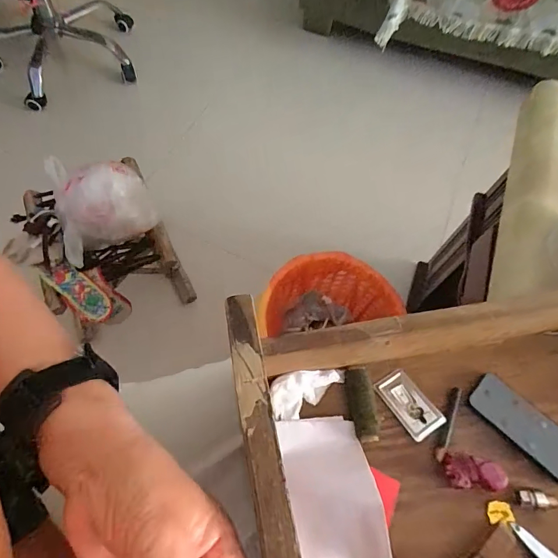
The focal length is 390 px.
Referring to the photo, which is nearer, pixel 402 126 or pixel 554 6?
pixel 554 6

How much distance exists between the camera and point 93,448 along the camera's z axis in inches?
8.20

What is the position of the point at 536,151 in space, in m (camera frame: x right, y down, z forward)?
(0.337, -0.172, 0.542)

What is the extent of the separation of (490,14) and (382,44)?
1.026 feet

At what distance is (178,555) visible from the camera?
0.601 feet

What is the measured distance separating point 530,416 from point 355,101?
1448 mm

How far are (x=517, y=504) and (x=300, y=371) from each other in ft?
0.598

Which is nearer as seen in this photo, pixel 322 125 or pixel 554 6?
pixel 554 6

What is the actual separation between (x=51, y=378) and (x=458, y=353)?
0.337 metres

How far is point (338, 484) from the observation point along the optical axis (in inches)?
12.33

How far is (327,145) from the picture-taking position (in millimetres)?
1675

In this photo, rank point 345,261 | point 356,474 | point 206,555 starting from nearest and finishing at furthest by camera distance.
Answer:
point 206,555 → point 356,474 → point 345,261

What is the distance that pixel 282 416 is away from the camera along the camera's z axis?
13.39 inches

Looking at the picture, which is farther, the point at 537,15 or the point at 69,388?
the point at 537,15

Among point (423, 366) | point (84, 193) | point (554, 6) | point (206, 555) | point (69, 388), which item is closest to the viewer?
point (206, 555)

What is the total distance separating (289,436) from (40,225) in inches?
23.35

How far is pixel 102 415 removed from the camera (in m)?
0.221

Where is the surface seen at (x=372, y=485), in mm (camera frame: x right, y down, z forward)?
(66, 150, 314)

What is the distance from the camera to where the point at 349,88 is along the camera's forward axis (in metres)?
1.511

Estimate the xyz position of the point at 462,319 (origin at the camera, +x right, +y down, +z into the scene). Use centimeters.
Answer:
(12.9, 2.7, 29.9)

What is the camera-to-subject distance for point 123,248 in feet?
2.384

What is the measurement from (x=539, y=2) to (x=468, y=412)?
1321 mm

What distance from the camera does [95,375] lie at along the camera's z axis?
0.248 meters
